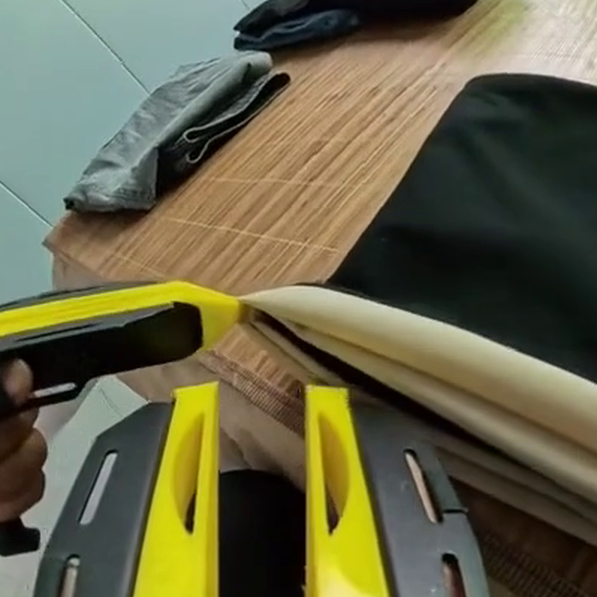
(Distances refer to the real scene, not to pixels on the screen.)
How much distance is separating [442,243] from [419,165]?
79mm

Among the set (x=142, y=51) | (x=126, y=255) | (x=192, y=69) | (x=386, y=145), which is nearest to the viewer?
(x=386, y=145)

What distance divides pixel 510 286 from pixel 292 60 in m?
0.678

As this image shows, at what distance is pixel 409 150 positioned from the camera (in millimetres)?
342

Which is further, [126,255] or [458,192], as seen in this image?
[126,255]

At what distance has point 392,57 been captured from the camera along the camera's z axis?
1.670ft

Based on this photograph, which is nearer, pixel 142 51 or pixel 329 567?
pixel 329 567

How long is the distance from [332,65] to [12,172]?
1.094 metres

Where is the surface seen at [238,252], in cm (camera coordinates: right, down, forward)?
(-5.0, -4.1, 36.1)

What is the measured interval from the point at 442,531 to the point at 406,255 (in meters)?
0.179

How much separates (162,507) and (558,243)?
0.702 feet

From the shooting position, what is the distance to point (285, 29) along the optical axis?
0.738 metres

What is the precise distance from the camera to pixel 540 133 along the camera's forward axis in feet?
0.819

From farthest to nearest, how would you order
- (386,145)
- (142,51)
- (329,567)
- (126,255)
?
1. (142,51)
2. (126,255)
3. (386,145)
4. (329,567)

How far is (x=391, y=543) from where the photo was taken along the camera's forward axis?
6.6 centimetres

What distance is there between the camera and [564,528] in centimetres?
12.2

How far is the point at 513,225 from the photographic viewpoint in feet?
0.697

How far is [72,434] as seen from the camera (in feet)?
4.719

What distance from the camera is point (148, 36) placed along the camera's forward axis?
1.325 meters

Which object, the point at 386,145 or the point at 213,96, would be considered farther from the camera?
the point at 213,96

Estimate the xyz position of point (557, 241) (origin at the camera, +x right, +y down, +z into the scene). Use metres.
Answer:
(0.131, -0.035, 0.195)

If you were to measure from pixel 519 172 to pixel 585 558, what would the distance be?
0.210 metres

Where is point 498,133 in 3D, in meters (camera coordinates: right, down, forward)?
(0.134, -0.117, 0.264)
